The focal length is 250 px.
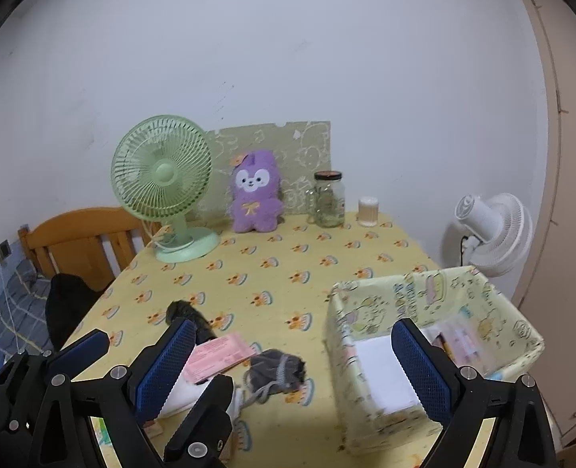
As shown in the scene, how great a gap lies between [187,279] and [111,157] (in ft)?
1.862

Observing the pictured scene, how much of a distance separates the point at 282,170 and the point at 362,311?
0.535 metres

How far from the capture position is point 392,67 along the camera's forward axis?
57.3cm

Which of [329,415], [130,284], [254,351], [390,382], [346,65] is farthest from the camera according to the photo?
[346,65]

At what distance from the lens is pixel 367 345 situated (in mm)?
268

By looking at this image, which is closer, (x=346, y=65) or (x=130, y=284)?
(x=130, y=284)

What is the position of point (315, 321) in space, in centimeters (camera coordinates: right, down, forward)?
(3.9, 12.5, 33.6)

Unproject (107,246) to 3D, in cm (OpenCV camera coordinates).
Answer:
(-70.1, 3.5, 76.7)

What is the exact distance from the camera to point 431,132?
0.651m

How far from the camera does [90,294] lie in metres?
0.714

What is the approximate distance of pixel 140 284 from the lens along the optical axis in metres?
0.448

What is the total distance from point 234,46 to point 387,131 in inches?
20.52

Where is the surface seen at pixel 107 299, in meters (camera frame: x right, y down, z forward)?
(-0.377, 0.129, 0.395)

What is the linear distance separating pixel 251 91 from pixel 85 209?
728 millimetres

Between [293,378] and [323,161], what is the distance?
23.91 inches

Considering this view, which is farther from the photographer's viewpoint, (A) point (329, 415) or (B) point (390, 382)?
(B) point (390, 382)

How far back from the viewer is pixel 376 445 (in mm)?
129

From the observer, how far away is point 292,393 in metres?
0.230

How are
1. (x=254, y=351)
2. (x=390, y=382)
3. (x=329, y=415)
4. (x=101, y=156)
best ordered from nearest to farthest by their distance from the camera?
(x=329, y=415) → (x=390, y=382) → (x=254, y=351) → (x=101, y=156)

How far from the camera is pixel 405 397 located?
198mm

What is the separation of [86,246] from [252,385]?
0.938m

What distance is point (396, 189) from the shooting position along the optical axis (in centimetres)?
72.9
